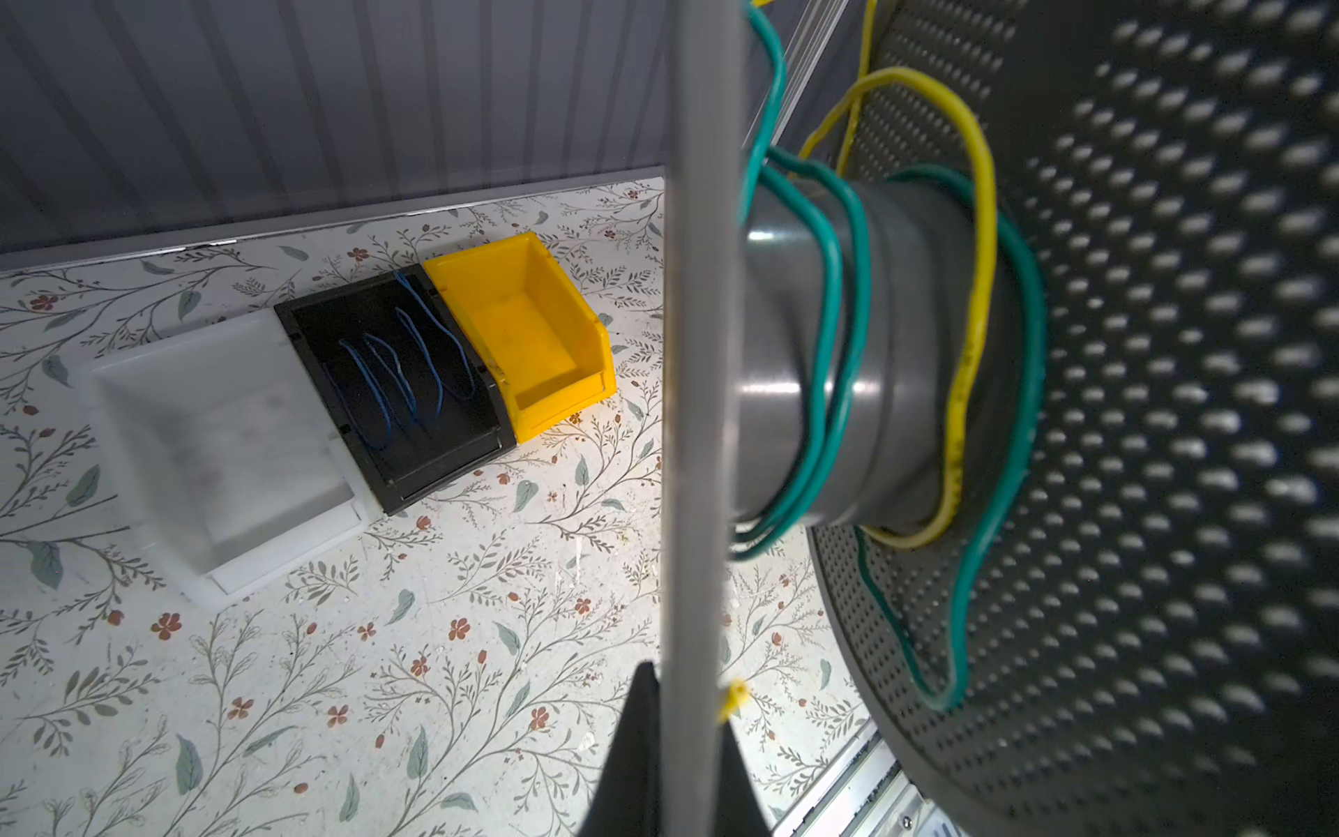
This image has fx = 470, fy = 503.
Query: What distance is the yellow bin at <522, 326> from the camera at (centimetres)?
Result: 53.9 cm
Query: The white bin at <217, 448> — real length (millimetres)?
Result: 184 mm
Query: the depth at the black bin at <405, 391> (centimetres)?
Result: 46.2 cm
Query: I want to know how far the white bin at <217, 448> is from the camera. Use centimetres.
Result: 39.5 cm
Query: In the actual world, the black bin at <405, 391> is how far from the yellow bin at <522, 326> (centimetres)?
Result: 14.0 cm
